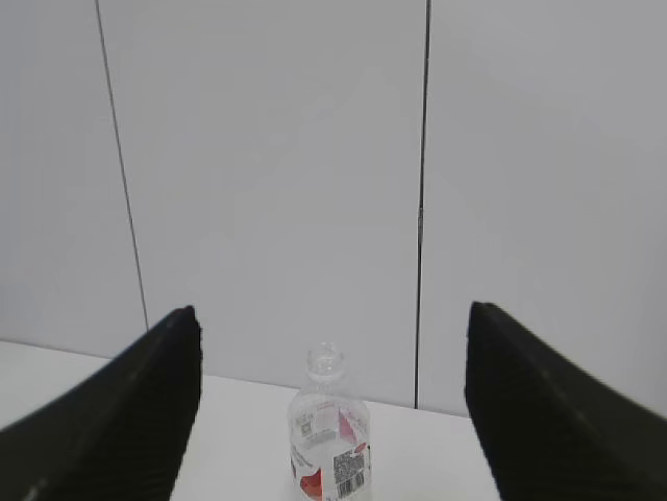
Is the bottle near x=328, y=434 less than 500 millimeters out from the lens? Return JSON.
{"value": true}

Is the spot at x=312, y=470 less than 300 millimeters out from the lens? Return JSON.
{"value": false}

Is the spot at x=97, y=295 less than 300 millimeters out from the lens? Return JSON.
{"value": false}

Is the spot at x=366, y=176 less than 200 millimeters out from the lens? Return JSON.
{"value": false}

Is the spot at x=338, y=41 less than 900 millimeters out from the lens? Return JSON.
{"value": true}

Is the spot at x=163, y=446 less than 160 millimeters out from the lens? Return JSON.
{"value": true}

